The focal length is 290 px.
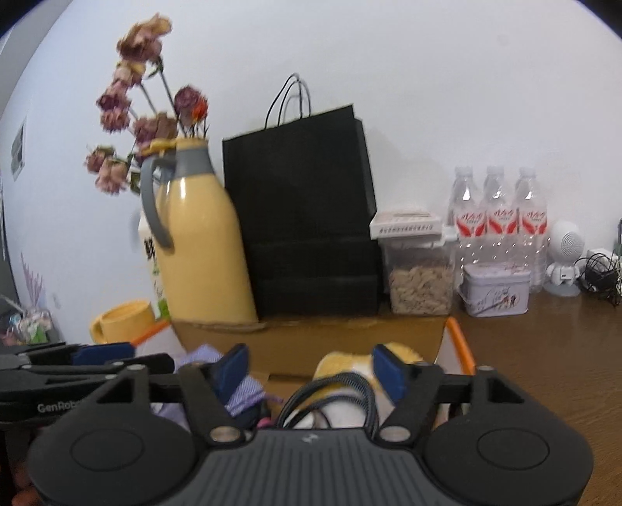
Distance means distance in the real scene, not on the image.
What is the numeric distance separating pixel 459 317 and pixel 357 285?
16.6 centimetres

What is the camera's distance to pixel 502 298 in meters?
0.36

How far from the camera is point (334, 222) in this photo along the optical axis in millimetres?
435

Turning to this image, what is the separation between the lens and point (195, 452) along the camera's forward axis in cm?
4.7

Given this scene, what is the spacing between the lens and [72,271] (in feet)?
3.12

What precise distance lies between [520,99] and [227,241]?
588mm

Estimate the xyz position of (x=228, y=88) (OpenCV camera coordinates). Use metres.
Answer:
(-0.188, -0.431, 0.525)

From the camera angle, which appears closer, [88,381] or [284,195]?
[88,381]

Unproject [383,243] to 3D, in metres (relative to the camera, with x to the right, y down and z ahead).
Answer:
(0.103, -0.053, 0.403)

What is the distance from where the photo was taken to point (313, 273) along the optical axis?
472 mm

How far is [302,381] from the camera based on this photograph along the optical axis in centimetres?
28.8

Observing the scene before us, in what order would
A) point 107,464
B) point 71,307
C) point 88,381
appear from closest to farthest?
point 107,464 → point 88,381 → point 71,307

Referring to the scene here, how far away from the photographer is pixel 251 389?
0.23m

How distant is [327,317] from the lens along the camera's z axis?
47.4cm

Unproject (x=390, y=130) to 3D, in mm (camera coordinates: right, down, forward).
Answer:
(145, -276, 465)

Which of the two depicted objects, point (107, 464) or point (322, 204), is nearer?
point (107, 464)

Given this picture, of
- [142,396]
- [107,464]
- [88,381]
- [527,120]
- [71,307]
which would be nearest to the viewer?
[107,464]

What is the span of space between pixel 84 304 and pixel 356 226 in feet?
3.94

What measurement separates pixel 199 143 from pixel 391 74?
36.9 centimetres

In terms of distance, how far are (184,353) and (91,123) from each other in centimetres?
96.8

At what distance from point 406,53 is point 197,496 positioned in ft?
2.05

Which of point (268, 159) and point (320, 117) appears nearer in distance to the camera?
point (320, 117)

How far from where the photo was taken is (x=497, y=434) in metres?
0.05
